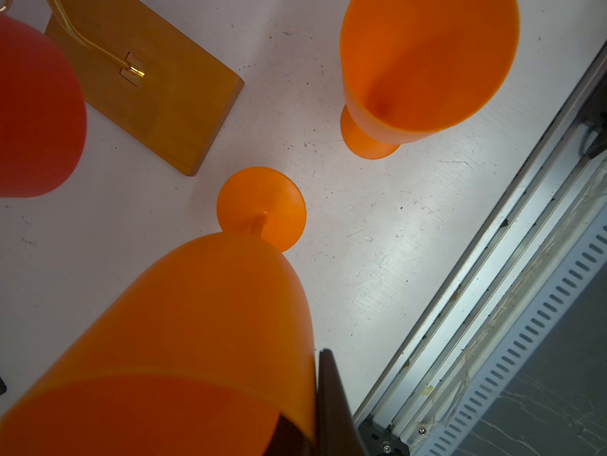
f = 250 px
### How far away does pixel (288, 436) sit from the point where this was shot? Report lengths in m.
Estimated at 0.060 m.

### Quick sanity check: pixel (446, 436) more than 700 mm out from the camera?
no

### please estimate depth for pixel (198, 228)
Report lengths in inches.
Depth: 12.8 in.

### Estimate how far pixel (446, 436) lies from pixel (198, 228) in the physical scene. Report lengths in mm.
approx 407 mm

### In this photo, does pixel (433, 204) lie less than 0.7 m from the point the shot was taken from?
yes

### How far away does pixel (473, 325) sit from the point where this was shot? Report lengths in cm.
Roughly 30.7 cm.

